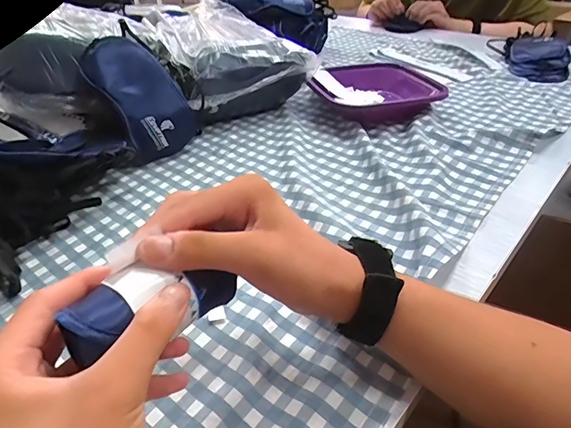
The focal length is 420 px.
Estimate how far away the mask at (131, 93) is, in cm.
54.3
